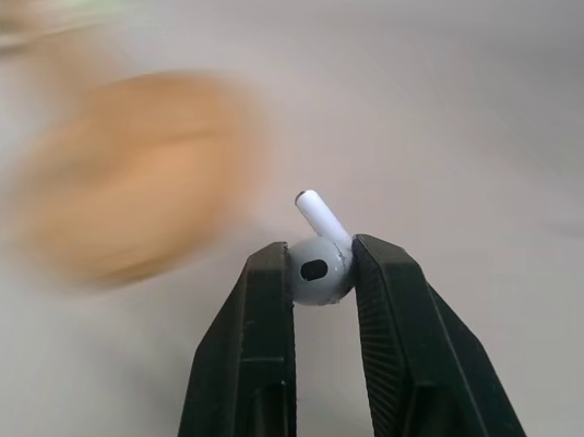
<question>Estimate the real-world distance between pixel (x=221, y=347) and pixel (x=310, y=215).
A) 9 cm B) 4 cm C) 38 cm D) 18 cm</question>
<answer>B</answer>
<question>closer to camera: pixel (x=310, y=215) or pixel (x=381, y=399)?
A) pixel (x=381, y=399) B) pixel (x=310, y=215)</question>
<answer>A</answer>
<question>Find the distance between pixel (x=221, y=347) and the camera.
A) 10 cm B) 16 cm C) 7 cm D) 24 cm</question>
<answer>C</answer>
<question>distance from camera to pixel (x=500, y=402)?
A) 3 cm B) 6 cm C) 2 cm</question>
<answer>B</answer>
